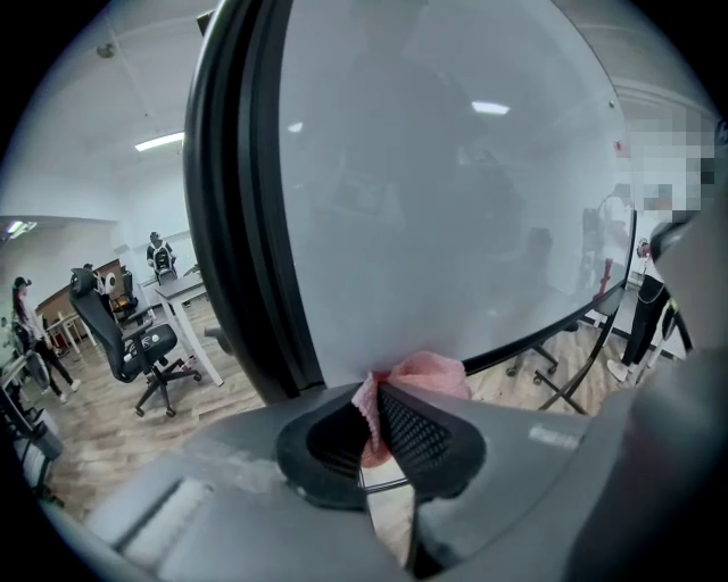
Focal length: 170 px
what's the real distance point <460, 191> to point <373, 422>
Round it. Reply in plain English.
Straight line: 15 centimeters.

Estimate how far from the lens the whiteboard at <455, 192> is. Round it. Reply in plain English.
8 centimeters, roughly.

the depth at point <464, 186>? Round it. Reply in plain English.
Its depth is about 8 centimeters.

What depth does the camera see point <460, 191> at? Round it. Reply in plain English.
8 centimeters.

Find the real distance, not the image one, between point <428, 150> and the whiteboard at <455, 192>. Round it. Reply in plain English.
Close to 3 centimeters.

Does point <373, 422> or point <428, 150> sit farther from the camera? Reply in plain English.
It's point <373, 422>.

